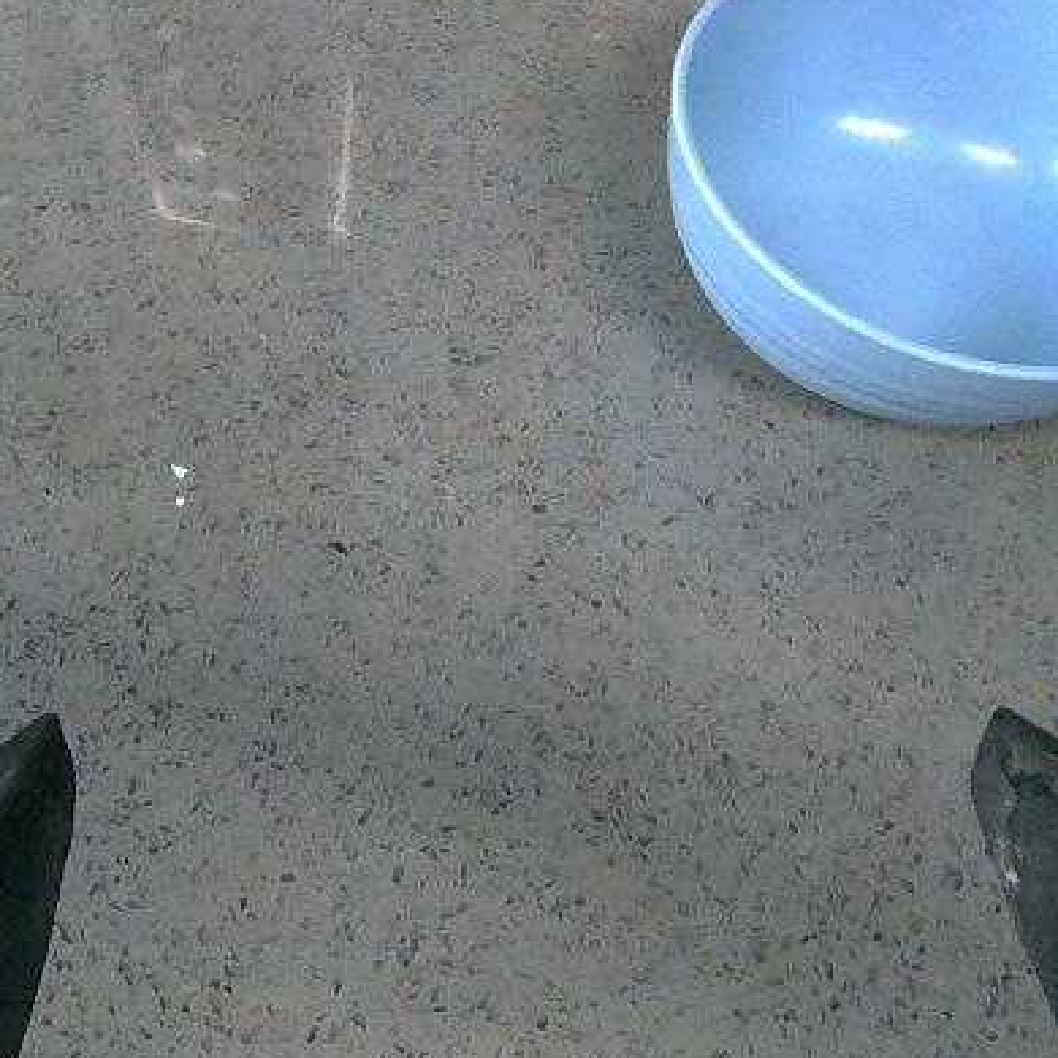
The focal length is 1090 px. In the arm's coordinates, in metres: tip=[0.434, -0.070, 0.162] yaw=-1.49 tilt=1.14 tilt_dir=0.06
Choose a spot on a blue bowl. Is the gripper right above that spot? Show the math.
Blue bowl: at (969, 196)
Where the gripper would land: (413, 1012)
Offset right in the image ≈ 0.145 m
Offset up in the image ≈ 0.199 m
Image right, in the arm's axes = (cos(yaw), sin(yaw)) = (cos(-1.49), sin(-1.49)) = (0.081, -0.997)
Image up, in the arm's axes = (-sin(yaw), cos(yaw)) = (0.997, 0.081)
Move = offset right × image right + offset up × image up = 0.145 × (0.081, -0.997) + 0.199 × (0.997, 0.081) = (0.210, -0.128) m
Target = tip + move = (0.434, -0.070) + (0.210, -0.128) = (0.644, -0.198) m
Distance to move = √(0.210² + (-0.128)²) = 0.246 m
Lined up (within 0.02 m)? 0.246 ≥ 0.02, so no
